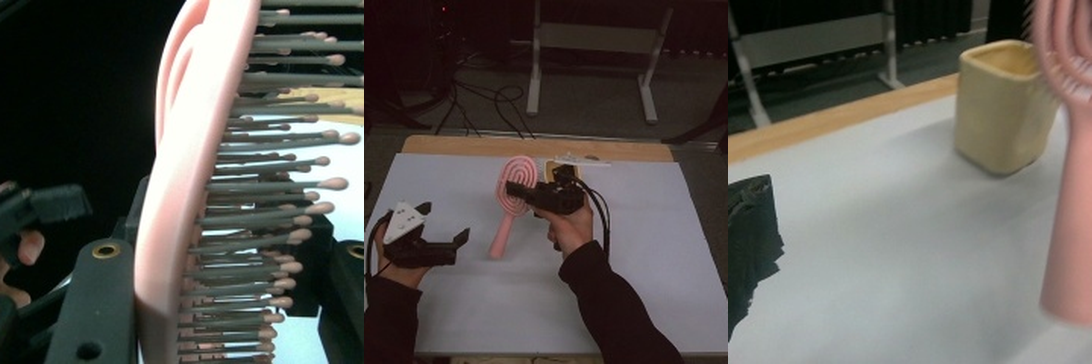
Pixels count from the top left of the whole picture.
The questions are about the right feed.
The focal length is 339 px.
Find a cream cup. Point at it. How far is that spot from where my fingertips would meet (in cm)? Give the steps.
Where the fingertips would meet: pixel (940, 200), depth ≈ 11.4 cm
Cream cup: pixel (1000, 108), depth ≈ 30.4 cm
Ahead = object depth − fingertip depth = 30.4 − 11.4 = 19.0 cm
Right of the fingertips ≈ 7.1 cm
Down from the fingertips ≈ -7.0 cm
Straight-line distance = √(ahead² + right² + down²) = √(19.0² + 7.1² + (-7.0)²) = 21.5 cm
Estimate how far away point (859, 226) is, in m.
0.302
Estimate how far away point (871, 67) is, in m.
2.171
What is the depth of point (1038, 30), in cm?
15.3
